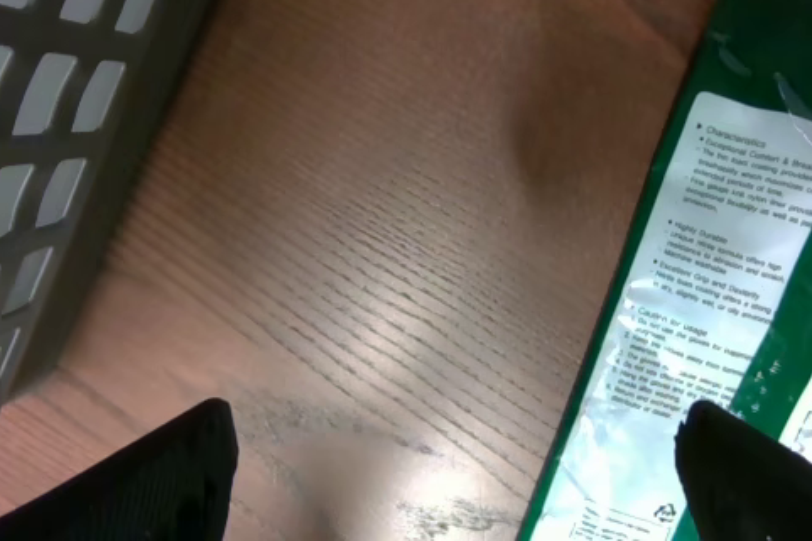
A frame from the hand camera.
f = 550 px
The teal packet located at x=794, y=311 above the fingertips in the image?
yes

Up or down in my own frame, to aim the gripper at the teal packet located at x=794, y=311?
down

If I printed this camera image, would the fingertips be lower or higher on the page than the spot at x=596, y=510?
higher

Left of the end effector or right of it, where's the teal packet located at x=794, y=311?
right

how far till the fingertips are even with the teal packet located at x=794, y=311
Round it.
approximately 9 cm

